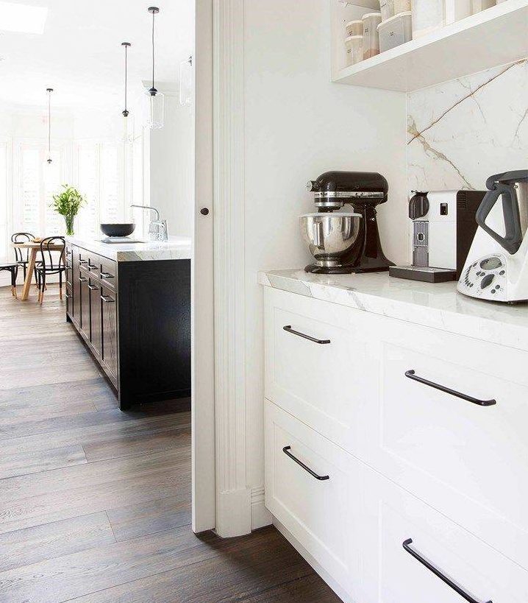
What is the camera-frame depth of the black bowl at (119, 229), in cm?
458.6
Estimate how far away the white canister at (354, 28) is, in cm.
185.3
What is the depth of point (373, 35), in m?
1.83
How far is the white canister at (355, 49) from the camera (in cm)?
186.1
